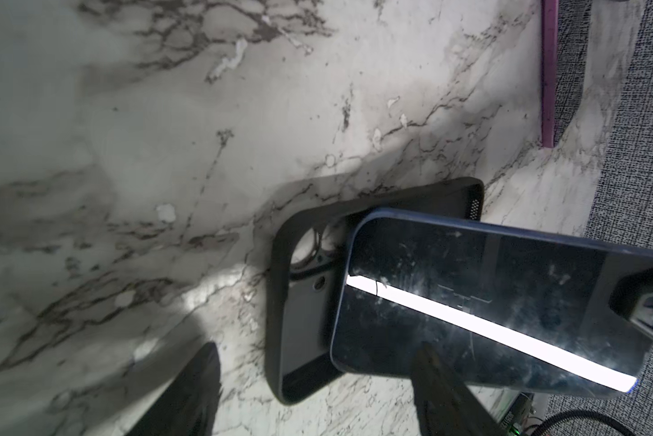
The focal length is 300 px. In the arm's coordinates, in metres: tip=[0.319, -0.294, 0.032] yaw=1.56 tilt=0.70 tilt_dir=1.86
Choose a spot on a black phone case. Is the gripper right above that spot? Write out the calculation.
Black phone case: pixel (303, 292)
Spot straight below the gripper: (276, 327)
Error right in the image ≈ 0.013 m
Error up in the image ≈ 0.007 m
Image right, in the arm's axes = (cos(yaw), sin(yaw)) = (cos(1.56), sin(1.56)) = (0.011, 1.000)
Image up, in the arm's axes = (-sin(yaw), cos(yaw)) = (-1.000, 0.011)
Move = error right · image right + error up · image up = 0.013 · (0.011, 1.000) + 0.007 · (-1.000, 0.011) = (-0.007, 0.013) m
New position = tip + move = (0.319, -0.294) + (-0.007, 0.013) = (0.312, -0.281) m
Length of the move = √((-0.007)² + 0.013²) = 0.015 m
Lined up (within 0.02 m)? 0.015 < 0.02, so yes
